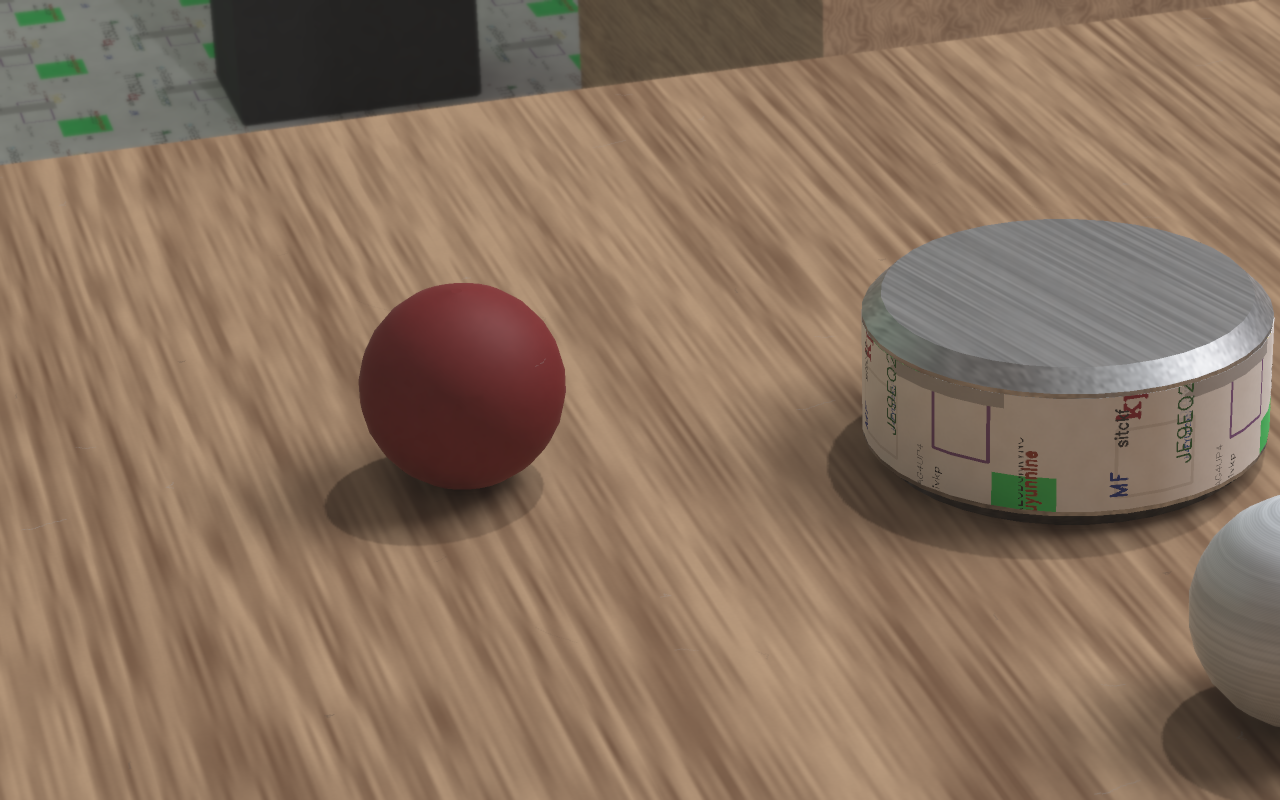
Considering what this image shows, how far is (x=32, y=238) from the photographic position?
881 millimetres

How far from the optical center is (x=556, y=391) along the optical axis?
2.412 feet

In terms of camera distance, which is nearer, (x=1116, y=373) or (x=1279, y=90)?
(x=1116, y=373)

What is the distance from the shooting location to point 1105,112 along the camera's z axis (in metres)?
0.93

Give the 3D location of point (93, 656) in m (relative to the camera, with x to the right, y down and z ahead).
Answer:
(-0.105, 0.049, 0.689)

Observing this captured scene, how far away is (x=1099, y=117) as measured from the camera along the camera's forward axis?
931 millimetres

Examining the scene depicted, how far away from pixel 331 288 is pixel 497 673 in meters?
0.19

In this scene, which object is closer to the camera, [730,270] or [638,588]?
[638,588]

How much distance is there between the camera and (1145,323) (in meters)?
0.73

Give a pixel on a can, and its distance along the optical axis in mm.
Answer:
(1066, 370), 709 mm

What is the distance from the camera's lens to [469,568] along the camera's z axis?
716 millimetres

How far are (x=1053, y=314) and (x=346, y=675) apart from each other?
0.17 meters

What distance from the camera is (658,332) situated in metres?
0.82

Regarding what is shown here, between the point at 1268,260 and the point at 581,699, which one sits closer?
the point at 581,699

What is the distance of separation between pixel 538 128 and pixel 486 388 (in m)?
0.23

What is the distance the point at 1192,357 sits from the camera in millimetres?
714

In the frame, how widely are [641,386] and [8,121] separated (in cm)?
280.7

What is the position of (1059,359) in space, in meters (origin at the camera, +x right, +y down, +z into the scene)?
(0.083, -0.008, 0.713)
